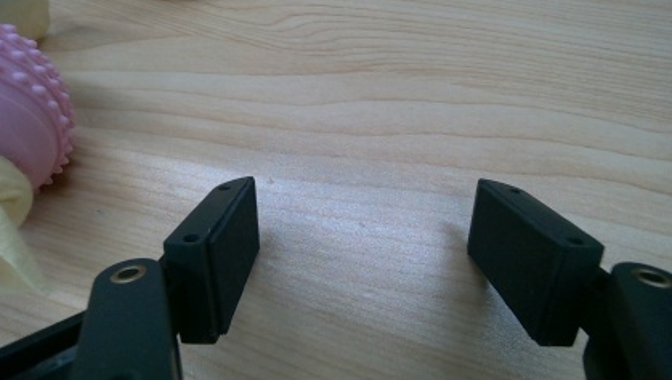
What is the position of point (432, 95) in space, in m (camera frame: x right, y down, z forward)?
(0.037, -0.036, 0.133)

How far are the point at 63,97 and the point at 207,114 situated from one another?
0.04 meters

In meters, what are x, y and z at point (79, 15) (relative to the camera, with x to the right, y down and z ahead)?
(-0.116, -0.079, 0.156)

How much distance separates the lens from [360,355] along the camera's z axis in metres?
0.09

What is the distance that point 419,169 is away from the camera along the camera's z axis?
0.382 feet

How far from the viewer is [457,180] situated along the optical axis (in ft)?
0.38

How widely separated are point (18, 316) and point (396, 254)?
105 millimetres

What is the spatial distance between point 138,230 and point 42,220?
31 mm

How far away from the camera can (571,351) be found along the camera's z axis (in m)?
0.09

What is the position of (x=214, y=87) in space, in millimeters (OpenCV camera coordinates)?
(-47, -40, 135)

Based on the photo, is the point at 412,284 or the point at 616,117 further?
the point at 616,117

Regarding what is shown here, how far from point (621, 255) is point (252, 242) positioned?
0.11 metres

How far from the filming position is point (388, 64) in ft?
0.46

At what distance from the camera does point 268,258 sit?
0.10m

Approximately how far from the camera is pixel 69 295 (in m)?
0.10

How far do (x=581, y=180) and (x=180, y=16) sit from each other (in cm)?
17.4

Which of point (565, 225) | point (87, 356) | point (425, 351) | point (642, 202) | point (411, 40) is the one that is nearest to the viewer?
point (87, 356)

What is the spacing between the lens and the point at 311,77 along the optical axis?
5.40 inches

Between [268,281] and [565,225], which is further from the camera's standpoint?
[268,281]

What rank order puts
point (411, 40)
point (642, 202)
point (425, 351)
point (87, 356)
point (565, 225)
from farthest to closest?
point (411, 40)
point (642, 202)
point (425, 351)
point (565, 225)
point (87, 356)

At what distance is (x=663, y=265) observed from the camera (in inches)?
3.95

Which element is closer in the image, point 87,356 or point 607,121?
point 87,356
